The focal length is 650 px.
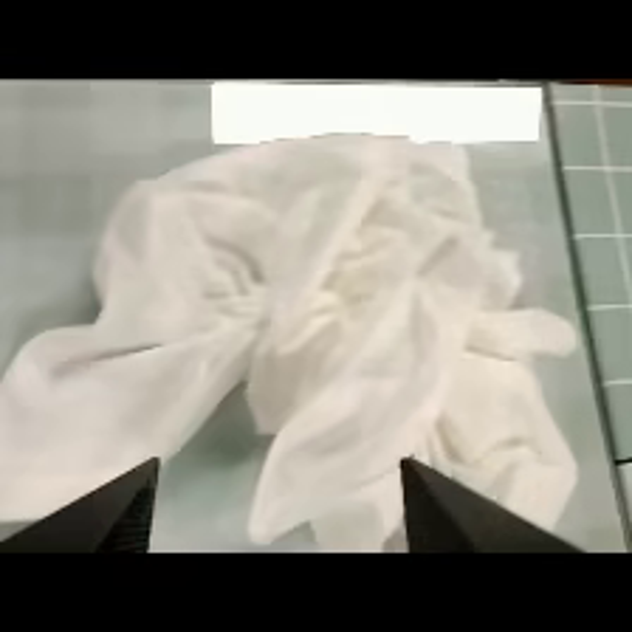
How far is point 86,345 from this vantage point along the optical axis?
352 mm

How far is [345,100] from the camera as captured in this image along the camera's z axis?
16.99 inches

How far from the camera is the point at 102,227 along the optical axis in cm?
37.8

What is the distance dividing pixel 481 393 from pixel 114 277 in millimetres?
220

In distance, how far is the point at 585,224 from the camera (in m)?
0.445

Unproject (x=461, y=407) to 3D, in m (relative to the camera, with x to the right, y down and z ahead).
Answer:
(0.107, 0.032, 0.370)

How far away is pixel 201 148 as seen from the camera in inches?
15.82

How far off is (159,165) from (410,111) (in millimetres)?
176

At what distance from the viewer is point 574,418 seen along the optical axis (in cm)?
40.5

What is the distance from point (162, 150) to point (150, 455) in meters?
0.186

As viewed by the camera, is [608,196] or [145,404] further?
[608,196]

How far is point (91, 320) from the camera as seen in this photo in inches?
14.31

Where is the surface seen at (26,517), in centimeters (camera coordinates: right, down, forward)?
(-12.5, 8.4, 32.9)

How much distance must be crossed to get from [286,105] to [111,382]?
8.42 inches

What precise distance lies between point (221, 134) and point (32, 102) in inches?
4.47

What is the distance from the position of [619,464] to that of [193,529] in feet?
0.861

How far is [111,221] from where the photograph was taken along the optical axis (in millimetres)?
380

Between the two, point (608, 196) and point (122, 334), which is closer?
point (122, 334)

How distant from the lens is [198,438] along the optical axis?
0.357 m

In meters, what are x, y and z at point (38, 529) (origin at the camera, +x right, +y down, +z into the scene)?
(-0.052, 0.039, 0.142)
